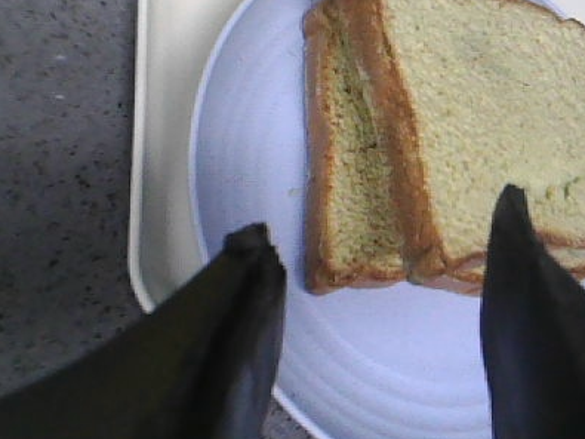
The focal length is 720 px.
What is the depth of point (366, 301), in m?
0.28
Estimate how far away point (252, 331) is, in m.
0.10
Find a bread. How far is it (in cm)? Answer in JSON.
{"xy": [351, 232], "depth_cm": 26.2}
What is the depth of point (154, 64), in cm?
27.7
